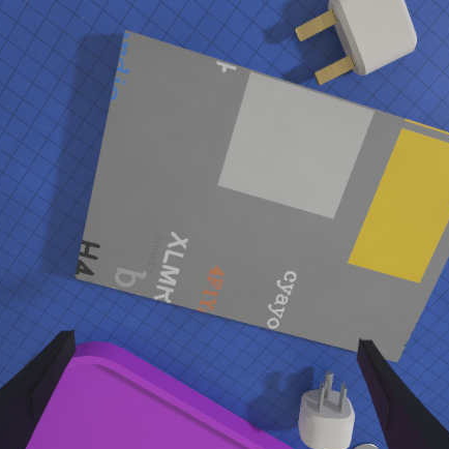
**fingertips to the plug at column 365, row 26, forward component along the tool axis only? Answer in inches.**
about 3.2 in

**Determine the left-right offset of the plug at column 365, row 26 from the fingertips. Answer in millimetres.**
right by 64 mm

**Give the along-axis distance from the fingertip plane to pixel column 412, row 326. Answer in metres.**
about 0.083 m

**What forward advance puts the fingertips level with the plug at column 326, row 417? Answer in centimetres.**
about 7.3 cm

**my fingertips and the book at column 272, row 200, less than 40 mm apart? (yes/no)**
no

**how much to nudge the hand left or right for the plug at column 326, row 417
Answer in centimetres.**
right by 5.8 cm

